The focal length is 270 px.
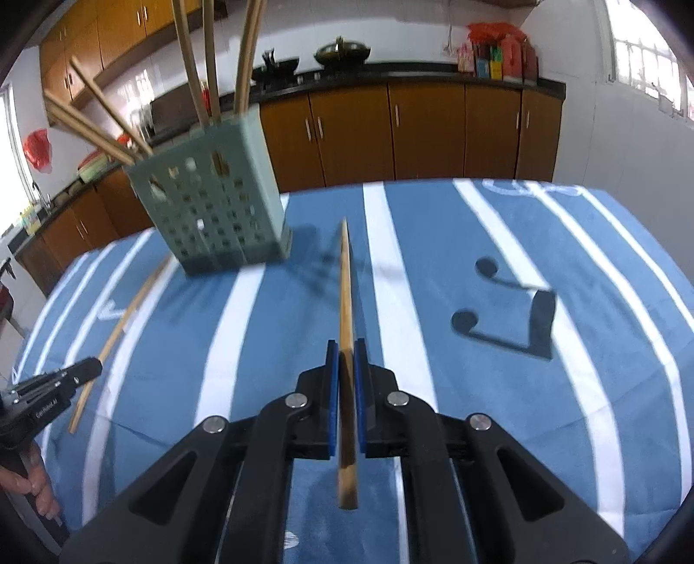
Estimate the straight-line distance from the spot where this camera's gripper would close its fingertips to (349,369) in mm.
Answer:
17

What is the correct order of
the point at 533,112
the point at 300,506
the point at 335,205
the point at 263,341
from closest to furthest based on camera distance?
1. the point at 300,506
2. the point at 263,341
3. the point at 335,205
4. the point at 533,112

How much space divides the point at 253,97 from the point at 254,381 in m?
1.319

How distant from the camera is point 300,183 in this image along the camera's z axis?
1.329 metres

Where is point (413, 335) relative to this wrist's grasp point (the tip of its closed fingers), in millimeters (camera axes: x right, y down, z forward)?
(45, 0, 48)

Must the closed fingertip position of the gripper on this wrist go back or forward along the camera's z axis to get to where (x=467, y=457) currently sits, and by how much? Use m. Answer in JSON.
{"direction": "back", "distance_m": 0.075}

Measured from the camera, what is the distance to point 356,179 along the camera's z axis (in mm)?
1338

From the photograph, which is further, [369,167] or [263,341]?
[369,167]

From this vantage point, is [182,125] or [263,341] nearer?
[263,341]

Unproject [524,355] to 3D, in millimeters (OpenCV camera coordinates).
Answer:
(122, 50, 149)

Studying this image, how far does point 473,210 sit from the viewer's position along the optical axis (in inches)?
11.16

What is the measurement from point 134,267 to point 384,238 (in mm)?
352

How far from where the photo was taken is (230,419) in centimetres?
14.5

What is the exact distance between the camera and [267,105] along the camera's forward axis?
1015 millimetres

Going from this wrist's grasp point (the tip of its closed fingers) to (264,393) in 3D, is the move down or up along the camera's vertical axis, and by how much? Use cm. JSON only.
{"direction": "down", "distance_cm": 3.6}

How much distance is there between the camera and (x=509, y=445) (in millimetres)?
49

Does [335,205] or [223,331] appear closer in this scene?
[223,331]

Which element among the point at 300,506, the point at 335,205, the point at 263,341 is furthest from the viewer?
the point at 335,205

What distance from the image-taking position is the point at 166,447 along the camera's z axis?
12.7 cm

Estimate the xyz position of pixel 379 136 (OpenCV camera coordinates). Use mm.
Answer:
(166, -730, 1176)

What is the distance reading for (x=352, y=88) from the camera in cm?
100.0

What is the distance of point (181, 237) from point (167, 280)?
0.074 metres

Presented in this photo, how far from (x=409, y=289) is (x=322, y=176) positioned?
4.096 feet

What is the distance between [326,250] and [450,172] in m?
1.364

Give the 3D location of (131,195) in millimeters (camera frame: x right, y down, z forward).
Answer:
(-1331, -540, 1187)

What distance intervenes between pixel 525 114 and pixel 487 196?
138.8cm

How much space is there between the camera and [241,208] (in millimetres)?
212
